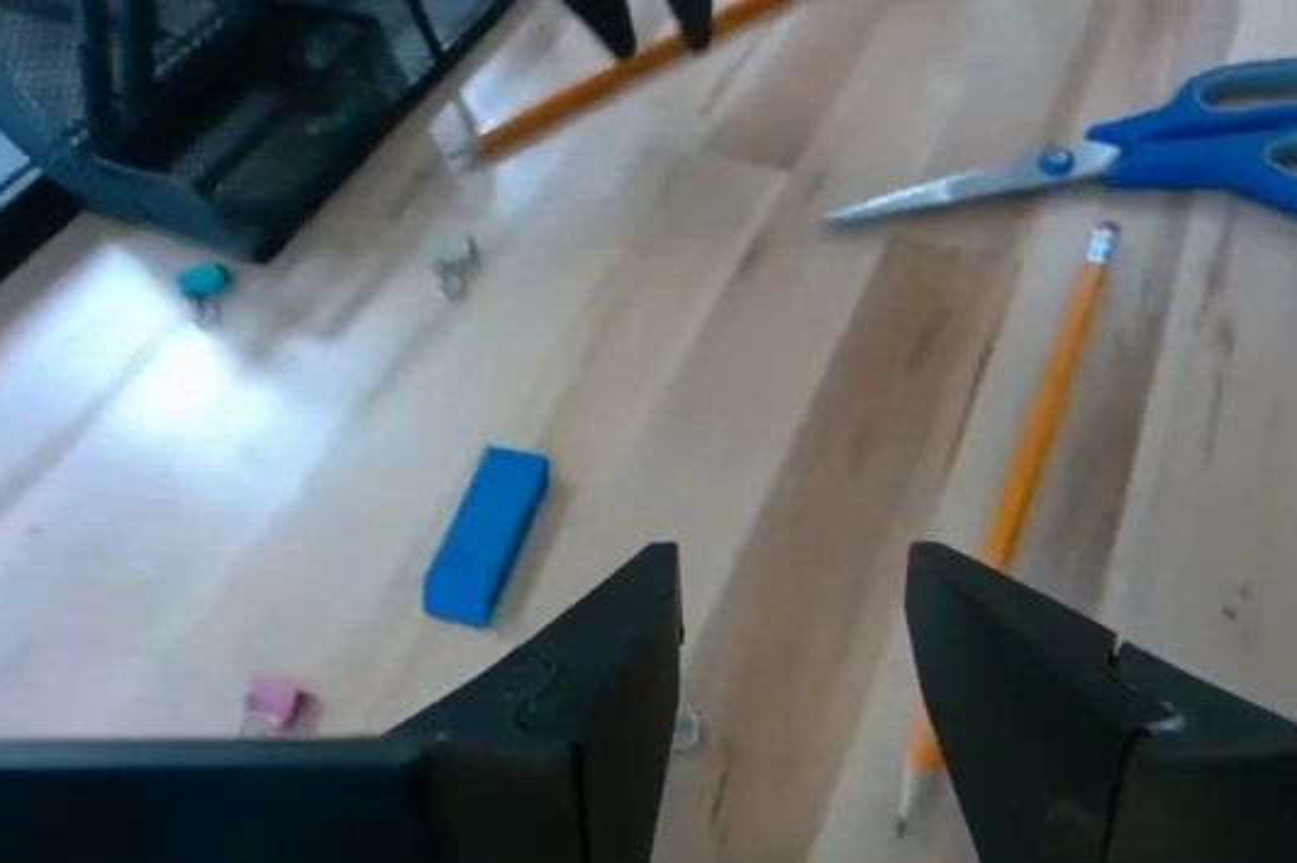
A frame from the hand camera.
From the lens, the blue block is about twenty-two centimetres away.
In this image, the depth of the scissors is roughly twenty-five centimetres.
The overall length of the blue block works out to five centimetres.
